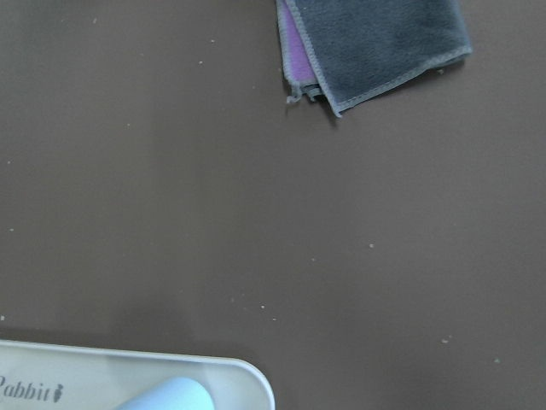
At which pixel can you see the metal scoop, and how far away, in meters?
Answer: not visible
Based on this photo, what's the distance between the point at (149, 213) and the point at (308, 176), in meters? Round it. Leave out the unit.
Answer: 0.14
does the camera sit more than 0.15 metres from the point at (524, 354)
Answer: yes
